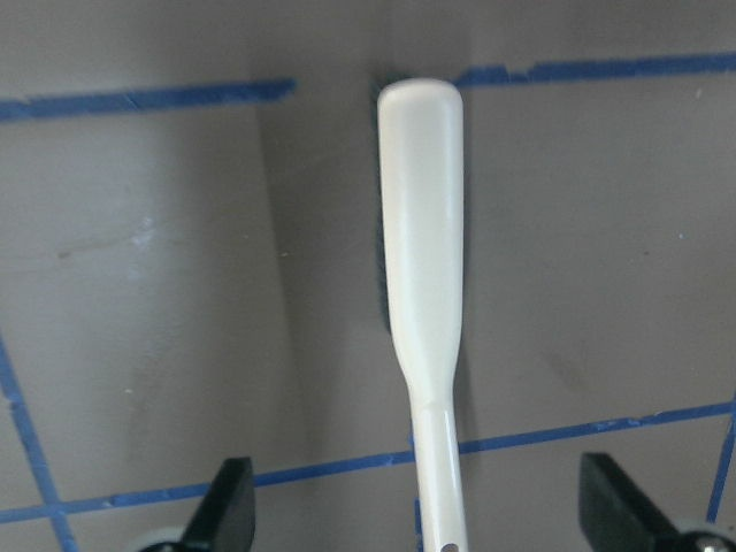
[request] Is the surface at [650, 235] nearer the camera than the surface at [384, 106], or is it the reverse? Answer in a sentence.
[reply] Of the two, the surface at [650, 235] and the surface at [384, 106], the one nearest the camera is the surface at [384, 106].
[request] Is the surface at [221, 87] nearer the camera than the table at [334, 253], or is it the reverse? Answer in a sentence.
[reply] Of the two, the surface at [221, 87] and the table at [334, 253], the one nearest the camera is the surface at [221, 87].
[request] At what distance from the camera does the surface at [338, 44] appear? Roughly is fine. Answer in a sentence.
[reply] The distance between the camera and the surface at [338, 44] comes out to 266 mm.
[request] Is the surface at [68, 150] at less than 400 mm from the camera? True or false?
[reply] True
[request] Depth reading at the surface at [275, 185]? Roughly is fine. Answer in a sentence.
[reply] In camera coordinates, the surface at [275, 185] has a depth of 290 mm.
[request] From the camera, how far is the surface at [306, 168]? Roughly is fine. Answer in a sentence.
[reply] The range from the camera to the surface at [306, 168] is 289 mm.
